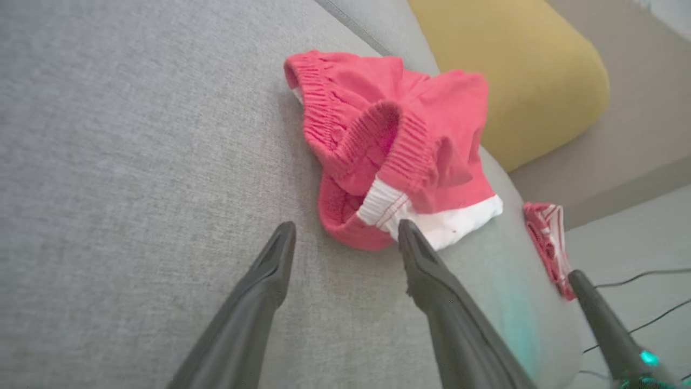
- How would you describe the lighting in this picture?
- The scene is brightly and softly lit, with a slightly hazy, washed-out look.
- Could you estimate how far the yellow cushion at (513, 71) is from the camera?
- 0.688 m
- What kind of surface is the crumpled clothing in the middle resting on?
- It is resting on a grey, fabric-covered surface that looks like a sofa.
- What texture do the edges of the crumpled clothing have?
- Ribbed, stretchy-looking bands
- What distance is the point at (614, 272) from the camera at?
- 0.809 m
